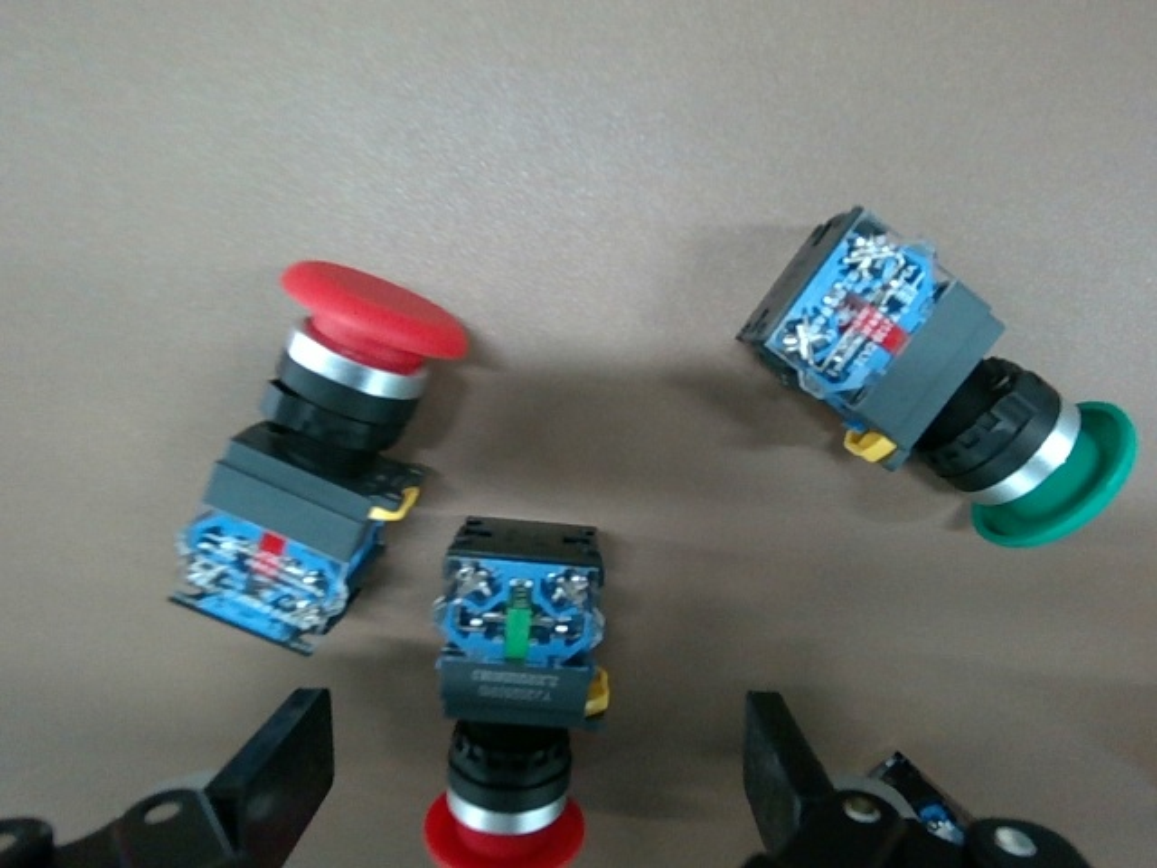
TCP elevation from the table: 0.8 inches.
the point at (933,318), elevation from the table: 1.1 inches.
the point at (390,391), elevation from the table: 1.0 inches.
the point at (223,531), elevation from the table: 1.1 inches.
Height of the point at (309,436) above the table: 1.0 inches.
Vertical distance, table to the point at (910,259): 1.1 inches.
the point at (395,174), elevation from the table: 0.0 inches.
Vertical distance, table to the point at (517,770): 1.1 inches.
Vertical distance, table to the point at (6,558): 0.0 inches.
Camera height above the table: 6.7 inches.
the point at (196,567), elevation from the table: 1.1 inches.
